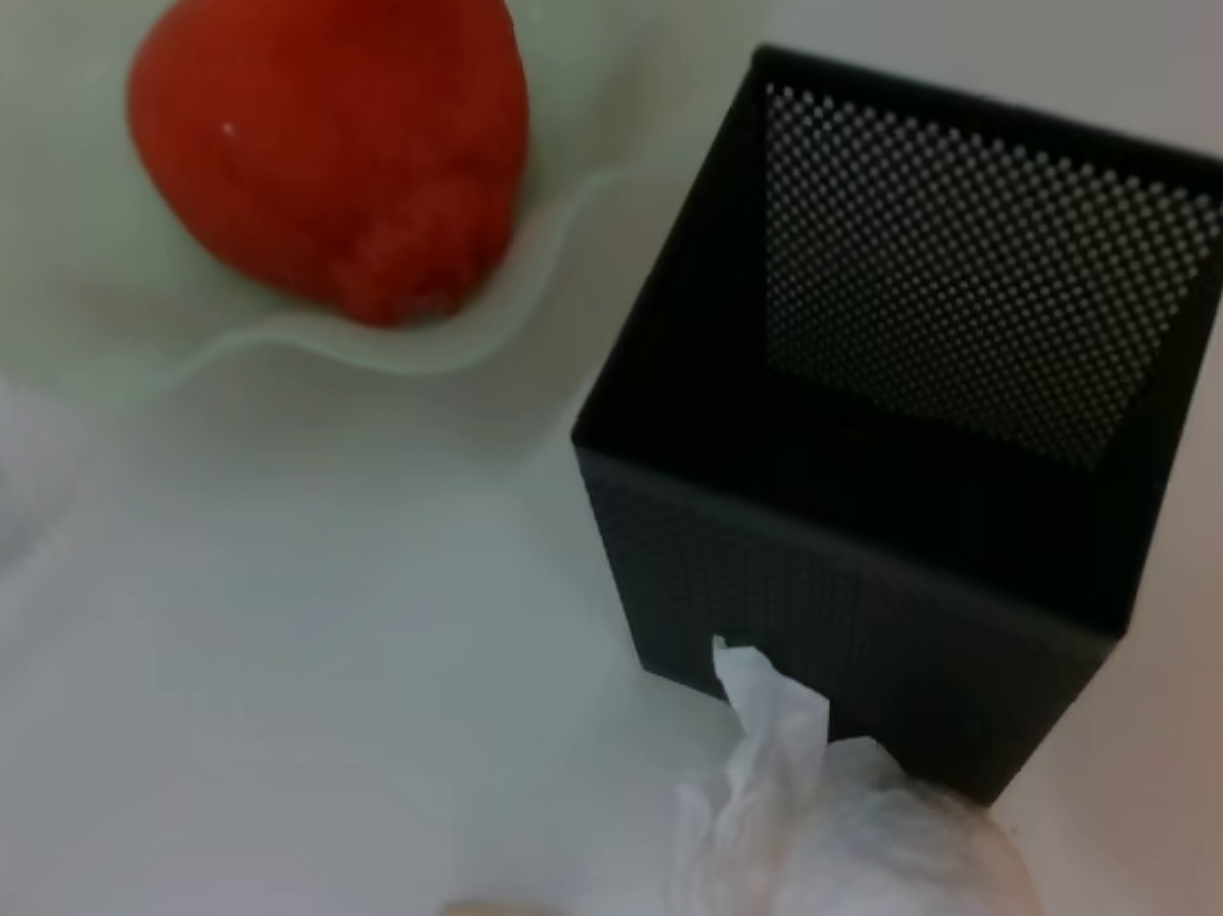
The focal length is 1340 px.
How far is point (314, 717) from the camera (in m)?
0.27
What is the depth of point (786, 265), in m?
0.25
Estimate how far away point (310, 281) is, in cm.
28.9
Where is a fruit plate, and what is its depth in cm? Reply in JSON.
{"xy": [36, 327], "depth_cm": 28.1}
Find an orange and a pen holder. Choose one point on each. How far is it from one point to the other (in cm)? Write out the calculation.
Orange: at (334, 105), depth ≈ 27.5 cm
Pen holder: at (923, 516), depth ≈ 27.1 cm
Gap across the image ≈ 14.5 cm
Depth gap = 27.5 - 27.1 = 0.4 cm
Distance = √(gap across the image² + depth gap²) = √(14.5² + 0.4²) = 14.5 cm
